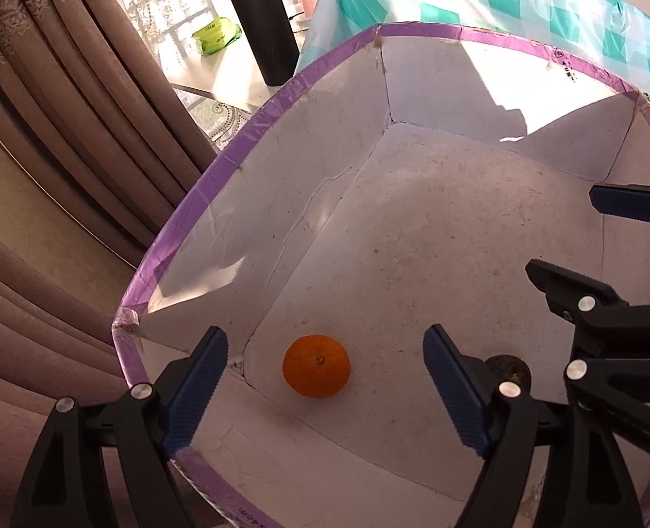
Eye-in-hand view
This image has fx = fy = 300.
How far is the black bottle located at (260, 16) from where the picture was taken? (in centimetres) 28.5 cm
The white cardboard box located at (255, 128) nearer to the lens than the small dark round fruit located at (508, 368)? no
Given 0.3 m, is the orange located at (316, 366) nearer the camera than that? yes
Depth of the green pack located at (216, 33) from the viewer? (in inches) 23.7 in
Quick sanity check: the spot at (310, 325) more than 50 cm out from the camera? no
